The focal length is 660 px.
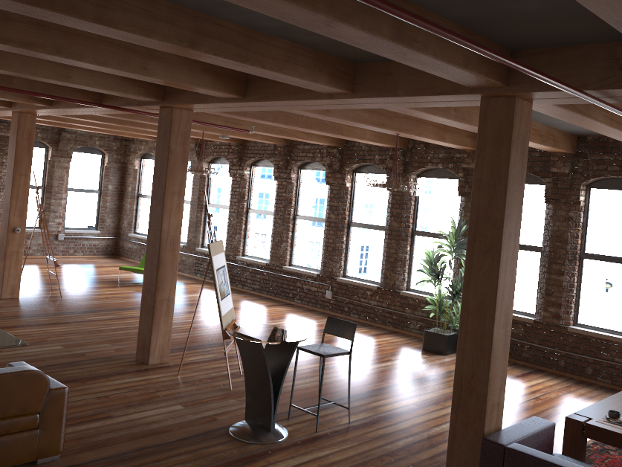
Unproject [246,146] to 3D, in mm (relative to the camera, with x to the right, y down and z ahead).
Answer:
(-1394, -1870, 14161)

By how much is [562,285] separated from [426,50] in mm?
6426

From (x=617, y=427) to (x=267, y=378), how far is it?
116 inches

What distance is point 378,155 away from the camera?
1165 cm

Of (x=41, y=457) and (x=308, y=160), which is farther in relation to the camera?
(x=308, y=160)

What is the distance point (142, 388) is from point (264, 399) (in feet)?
5.74

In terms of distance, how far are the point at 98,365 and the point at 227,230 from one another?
7.07m

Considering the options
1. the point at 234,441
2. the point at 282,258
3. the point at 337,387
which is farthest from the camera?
the point at 282,258

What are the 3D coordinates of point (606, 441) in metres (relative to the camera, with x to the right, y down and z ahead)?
(2.39, 1.68, 5.37)

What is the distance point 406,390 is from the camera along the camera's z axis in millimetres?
7925

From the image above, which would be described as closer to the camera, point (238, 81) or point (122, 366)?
point (238, 81)

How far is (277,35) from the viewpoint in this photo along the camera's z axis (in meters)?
4.91

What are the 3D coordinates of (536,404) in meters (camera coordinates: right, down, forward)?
(2.64, 2.01, 7.78)

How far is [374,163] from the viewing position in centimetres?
1172

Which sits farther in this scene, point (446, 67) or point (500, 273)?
point (500, 273)

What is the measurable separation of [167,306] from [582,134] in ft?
19.7

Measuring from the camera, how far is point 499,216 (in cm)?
483

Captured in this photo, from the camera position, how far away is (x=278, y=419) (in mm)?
6559

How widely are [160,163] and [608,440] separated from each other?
18.2 feet

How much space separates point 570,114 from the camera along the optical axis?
561cm

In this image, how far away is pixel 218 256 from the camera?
7587mm

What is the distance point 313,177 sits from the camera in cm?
1307

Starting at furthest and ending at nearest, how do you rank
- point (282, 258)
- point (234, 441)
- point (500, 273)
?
point (282, 258)
point (234, 441)
point (500, 273)
